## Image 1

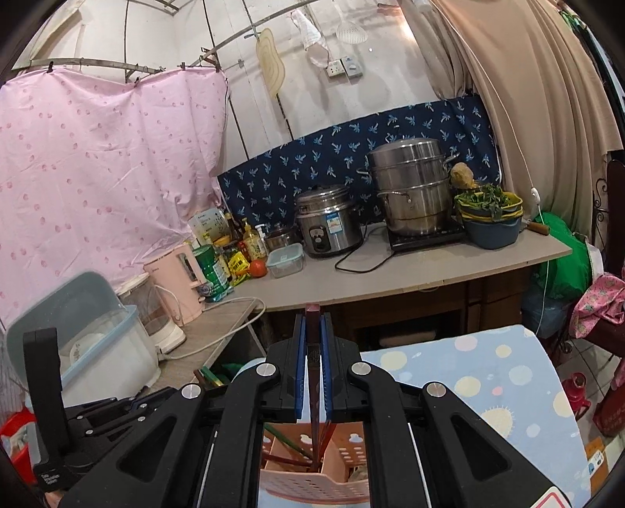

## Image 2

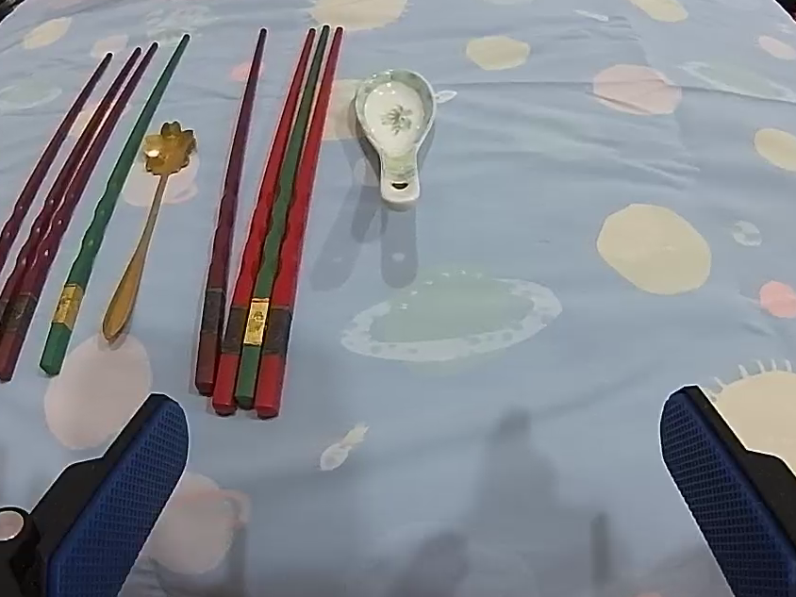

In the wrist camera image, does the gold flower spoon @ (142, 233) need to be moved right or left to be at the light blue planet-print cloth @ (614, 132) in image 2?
right

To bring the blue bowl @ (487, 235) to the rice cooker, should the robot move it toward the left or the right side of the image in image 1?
left

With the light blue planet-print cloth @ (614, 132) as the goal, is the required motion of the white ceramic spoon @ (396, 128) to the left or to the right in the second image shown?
right

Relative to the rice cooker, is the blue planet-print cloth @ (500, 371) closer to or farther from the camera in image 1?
closer

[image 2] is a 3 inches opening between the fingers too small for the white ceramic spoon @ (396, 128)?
nope

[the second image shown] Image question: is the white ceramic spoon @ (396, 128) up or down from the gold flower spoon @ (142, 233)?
up

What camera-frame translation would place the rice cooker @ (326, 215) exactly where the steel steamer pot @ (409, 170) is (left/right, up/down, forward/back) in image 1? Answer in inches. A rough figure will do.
10 inches right, then 5 inches up, then 8 inches back

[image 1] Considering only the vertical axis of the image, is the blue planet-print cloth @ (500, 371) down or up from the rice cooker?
down

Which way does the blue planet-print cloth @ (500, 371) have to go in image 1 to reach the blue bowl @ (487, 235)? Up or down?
up

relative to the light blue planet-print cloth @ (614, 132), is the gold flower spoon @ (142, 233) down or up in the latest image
down

